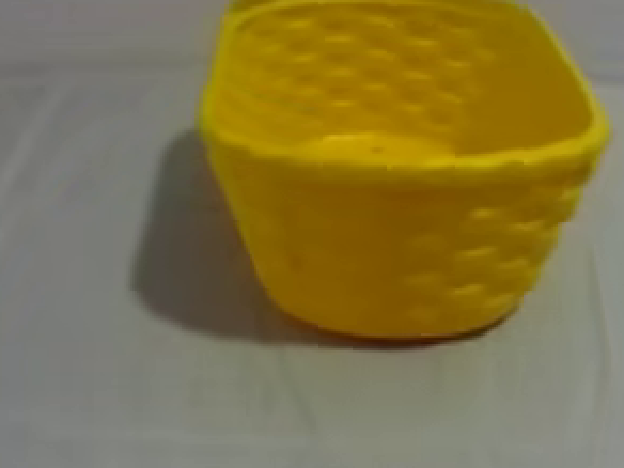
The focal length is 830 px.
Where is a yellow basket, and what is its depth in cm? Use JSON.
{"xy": [404, 122], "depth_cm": 54.5}
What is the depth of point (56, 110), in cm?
60.3
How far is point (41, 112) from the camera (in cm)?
60.2
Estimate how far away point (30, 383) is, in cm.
39.7
